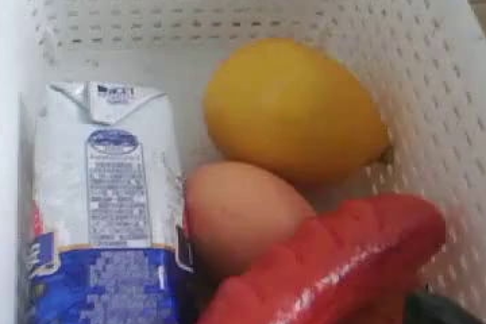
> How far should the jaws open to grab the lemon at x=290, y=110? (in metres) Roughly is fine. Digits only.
0.07
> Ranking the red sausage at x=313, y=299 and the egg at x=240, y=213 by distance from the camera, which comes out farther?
egg
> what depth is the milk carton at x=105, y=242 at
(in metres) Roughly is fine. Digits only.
0.19
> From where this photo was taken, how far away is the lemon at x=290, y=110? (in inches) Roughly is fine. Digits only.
9
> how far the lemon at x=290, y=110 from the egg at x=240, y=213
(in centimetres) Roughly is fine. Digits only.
4
